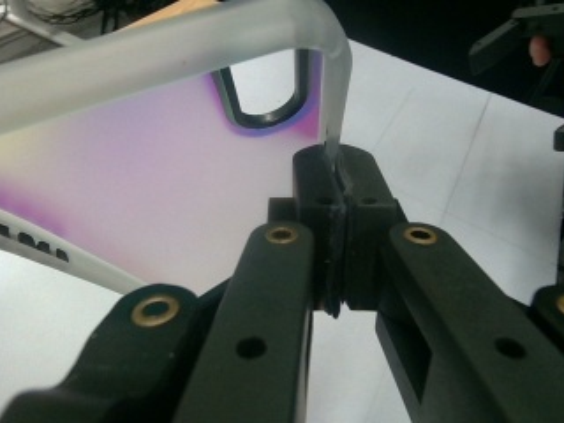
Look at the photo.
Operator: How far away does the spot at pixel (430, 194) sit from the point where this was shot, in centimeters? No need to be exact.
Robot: roughly 38 cm
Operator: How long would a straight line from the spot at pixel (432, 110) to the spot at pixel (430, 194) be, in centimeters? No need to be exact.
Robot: roughly 15 cm
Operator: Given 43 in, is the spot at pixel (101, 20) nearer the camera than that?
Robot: no
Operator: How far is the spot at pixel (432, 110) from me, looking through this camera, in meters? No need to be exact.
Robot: roughly 0.47 m
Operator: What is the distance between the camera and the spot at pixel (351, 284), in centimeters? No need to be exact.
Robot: roughly 9 cm
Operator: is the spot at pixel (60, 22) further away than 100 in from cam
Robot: no
